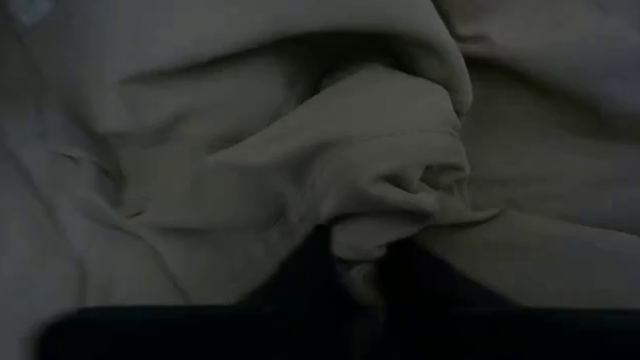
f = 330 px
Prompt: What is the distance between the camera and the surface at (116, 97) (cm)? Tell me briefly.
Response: Estimated at 11.7cm.

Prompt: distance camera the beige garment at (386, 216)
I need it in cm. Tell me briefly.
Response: About 9.5cm from the camera.

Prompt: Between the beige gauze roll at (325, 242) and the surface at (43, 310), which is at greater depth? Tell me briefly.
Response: No beige gauze roll in view, so I can't say.

